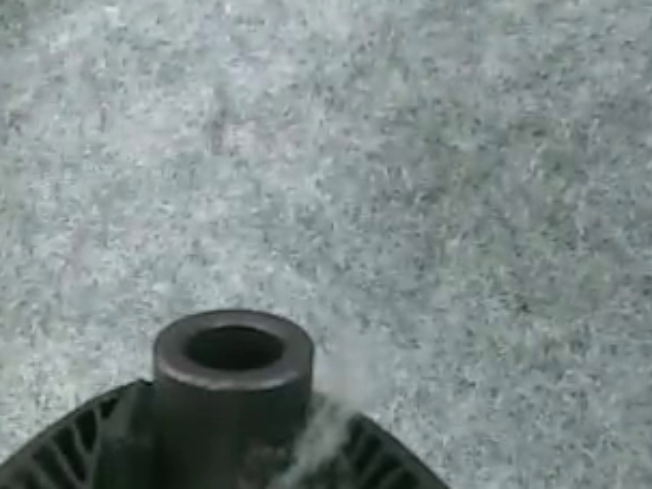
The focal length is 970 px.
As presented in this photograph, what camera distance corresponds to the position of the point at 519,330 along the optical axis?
202mm

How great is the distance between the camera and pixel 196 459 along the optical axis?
117mm

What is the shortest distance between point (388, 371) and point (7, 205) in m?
0.10

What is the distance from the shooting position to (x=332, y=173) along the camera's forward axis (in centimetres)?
21.8

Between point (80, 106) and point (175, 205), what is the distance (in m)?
0.04

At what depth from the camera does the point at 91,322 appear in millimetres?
224

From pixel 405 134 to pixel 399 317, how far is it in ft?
0.13

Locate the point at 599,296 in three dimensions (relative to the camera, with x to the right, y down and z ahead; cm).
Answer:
(5.5, 1.1, 20.0)

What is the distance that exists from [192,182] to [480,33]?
0.240 ft

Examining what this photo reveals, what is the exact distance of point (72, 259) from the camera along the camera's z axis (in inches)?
9.00

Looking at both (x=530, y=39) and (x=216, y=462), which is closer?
(x=216, y=462)

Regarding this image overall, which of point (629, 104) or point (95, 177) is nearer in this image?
point (629, 104)

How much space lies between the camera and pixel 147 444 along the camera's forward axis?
0.12 metres

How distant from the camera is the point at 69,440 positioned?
0.12 m

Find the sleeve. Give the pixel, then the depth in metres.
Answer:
(233,388), 0.113 metres

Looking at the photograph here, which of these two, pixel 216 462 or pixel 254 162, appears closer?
pixel 216 462

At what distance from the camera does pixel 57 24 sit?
0.24m

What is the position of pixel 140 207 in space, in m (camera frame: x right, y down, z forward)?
(-0.044, -0.009, 0.227)
